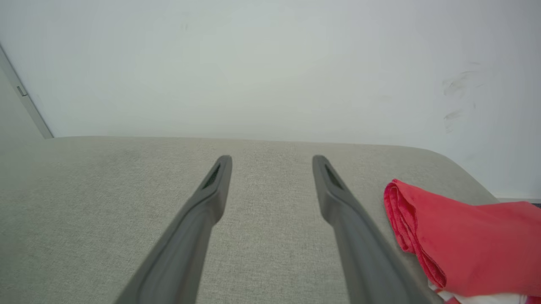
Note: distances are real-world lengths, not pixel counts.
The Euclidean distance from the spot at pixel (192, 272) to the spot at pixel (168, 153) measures 42.5 centimetres.
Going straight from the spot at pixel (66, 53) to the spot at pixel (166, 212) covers 70.5 centimetres.
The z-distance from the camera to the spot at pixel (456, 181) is 36.3 centimetres.
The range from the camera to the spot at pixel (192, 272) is 6.2 centimetres.
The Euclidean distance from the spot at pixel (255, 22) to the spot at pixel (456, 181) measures 55.3 centimetres.
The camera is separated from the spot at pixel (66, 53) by 61.6 centimetres.
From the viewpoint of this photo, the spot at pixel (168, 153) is 44.1 centimetres away.
